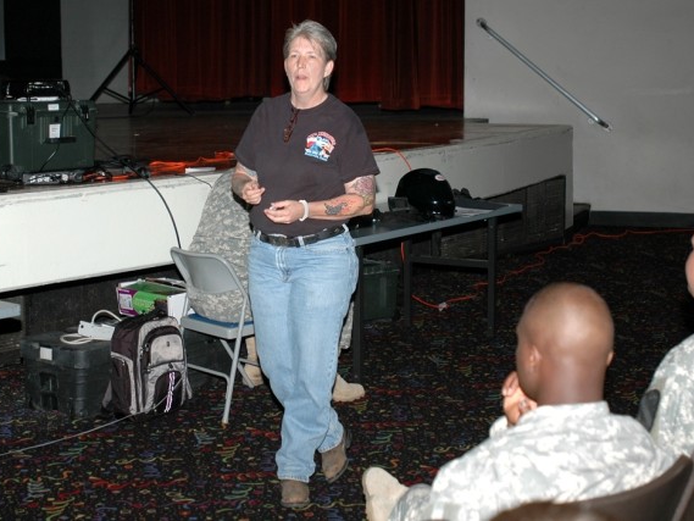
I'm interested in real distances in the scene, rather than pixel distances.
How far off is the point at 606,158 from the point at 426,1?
8.59 ft

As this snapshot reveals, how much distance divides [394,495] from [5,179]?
2.81 m

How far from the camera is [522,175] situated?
7.67 meters

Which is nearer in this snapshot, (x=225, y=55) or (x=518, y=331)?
(x=518, y=331)

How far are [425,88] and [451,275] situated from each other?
4030mm

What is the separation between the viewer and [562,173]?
859 cm

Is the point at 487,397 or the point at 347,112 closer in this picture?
the point at 347,112

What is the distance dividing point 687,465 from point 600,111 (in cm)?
753

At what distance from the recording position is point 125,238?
445cm

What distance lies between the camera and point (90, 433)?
3.97 meters

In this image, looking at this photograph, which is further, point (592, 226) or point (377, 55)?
point (377, 55)

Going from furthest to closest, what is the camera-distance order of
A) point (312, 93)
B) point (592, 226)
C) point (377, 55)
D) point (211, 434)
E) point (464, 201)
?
point (377, 55) → point (592, 226) → point (464, 201) → point (211, 434) → point (312, 93)

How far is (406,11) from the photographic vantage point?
10.5m

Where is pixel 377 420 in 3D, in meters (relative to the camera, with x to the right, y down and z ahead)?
(0.12, 0.63, 4.13)

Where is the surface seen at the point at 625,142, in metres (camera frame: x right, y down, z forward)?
(2.37, -1.01, 8.92)

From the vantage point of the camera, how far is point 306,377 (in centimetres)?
320

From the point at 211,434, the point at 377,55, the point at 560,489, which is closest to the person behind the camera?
the point at 560,489

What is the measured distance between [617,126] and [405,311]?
161 inches

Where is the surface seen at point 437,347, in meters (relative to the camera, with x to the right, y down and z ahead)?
(0.45, 0.43, 5.19)

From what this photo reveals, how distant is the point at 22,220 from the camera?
404 centimetres

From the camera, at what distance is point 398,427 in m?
4.04

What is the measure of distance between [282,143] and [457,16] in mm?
7483

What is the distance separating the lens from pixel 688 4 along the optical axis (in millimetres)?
8486
